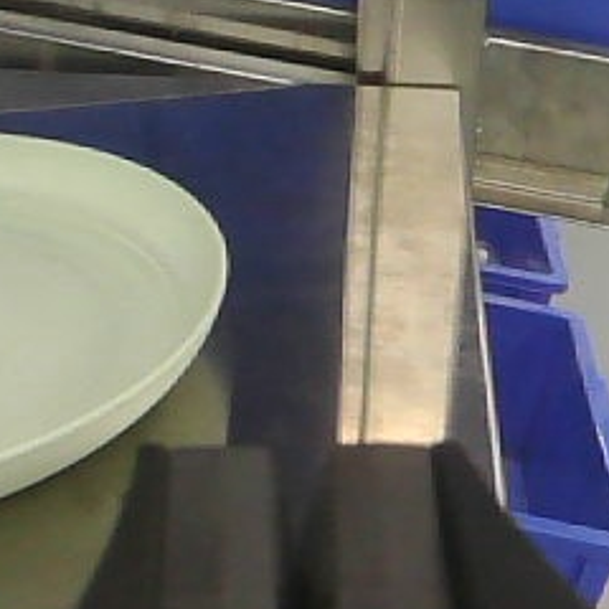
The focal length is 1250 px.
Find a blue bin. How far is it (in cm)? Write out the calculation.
Pixel: (569, 493)
Edge pixels: (525, 302), (596, 600)
Size in the image = √((596 − 525)² + (600 − 302)²) = 306 px
Real size ≈ 30.1 cm
Distance from the camera = focal length × real size ÷ size in the image = 1250 × 30.1 ÷ 306 = 123.0 cm
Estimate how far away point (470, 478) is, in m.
0.107
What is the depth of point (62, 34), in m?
0.654
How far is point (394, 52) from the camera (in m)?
0.648
